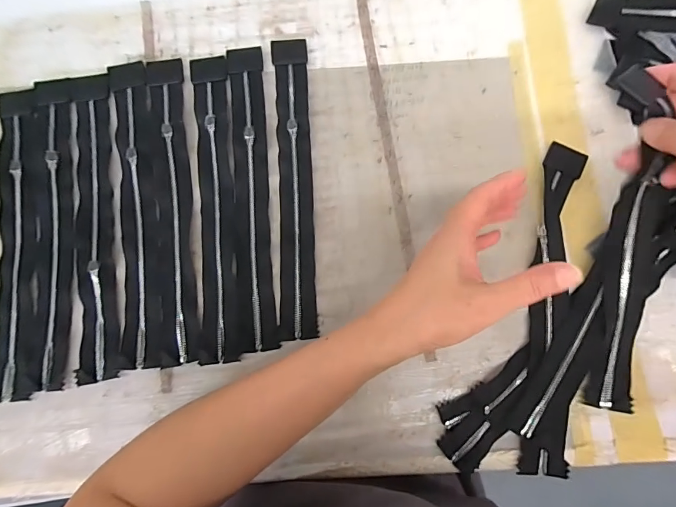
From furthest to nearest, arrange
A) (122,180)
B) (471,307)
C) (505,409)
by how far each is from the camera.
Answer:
(122,180) > (505,409) > (471,307)

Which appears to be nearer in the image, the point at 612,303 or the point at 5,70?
the point at 612,303

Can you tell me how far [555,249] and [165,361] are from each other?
13.74 inches

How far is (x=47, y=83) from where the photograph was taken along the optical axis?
39.4cm

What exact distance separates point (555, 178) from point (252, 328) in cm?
30.7

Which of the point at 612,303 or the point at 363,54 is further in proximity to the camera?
the point at 363,54

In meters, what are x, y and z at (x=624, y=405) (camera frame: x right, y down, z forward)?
(0.235, 0.124, 0.323)

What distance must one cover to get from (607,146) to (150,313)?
1.464 feet

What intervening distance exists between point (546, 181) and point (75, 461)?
47.3cm

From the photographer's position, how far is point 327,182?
377mm

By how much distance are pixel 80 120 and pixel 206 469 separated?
0.341 meters

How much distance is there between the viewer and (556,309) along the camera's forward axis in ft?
1.107

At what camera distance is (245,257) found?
36.1 centimetres

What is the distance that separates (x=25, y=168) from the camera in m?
0.376

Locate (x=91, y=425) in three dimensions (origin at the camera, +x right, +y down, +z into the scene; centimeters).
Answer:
(-20.6, 14.4, 33.6)

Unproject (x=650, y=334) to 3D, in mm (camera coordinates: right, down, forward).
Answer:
(270, 70, 341)

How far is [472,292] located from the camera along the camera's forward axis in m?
0.232

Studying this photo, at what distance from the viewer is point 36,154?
37.7cm

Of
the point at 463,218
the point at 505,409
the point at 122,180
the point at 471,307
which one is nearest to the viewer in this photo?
the point at 471,307

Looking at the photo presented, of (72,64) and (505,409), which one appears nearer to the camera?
(505,409)

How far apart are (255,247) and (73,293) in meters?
0.167

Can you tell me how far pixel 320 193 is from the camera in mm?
374

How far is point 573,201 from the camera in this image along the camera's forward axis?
365 mm
